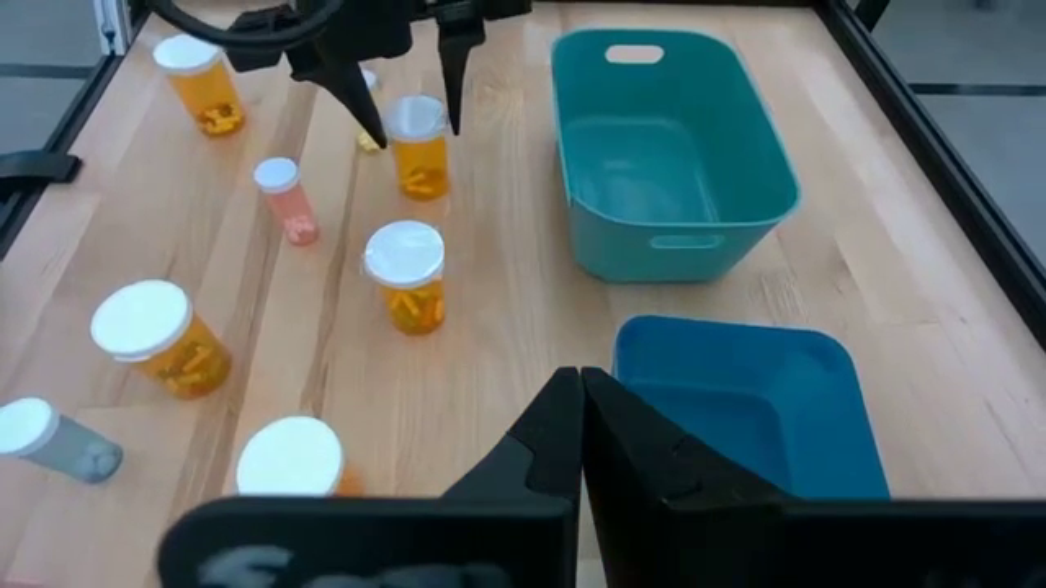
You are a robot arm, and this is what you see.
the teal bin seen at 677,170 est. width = 16.5 cm
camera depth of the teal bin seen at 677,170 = 44.0 cm
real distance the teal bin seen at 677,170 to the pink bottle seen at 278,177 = 30.4 cm
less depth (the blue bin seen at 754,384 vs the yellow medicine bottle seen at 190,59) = the blue bin
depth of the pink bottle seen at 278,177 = 33.2 cm
